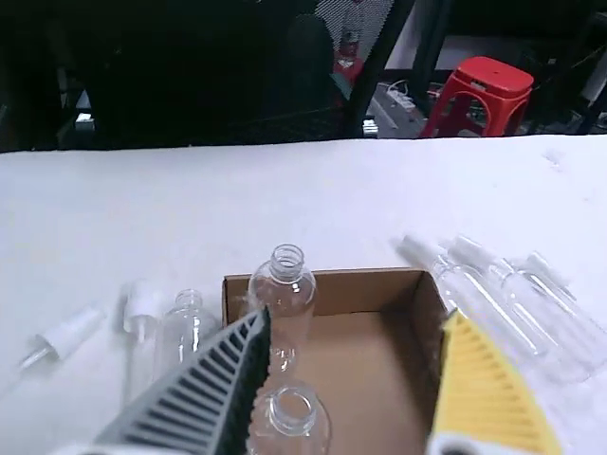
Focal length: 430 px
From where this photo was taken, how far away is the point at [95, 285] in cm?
34.0
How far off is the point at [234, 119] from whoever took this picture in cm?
63.4
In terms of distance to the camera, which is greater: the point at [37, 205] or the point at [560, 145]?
point at [560, 145]
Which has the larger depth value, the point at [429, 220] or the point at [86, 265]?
point at [429, 220]
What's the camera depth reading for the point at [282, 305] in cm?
25.3
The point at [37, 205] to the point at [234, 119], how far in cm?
31.2
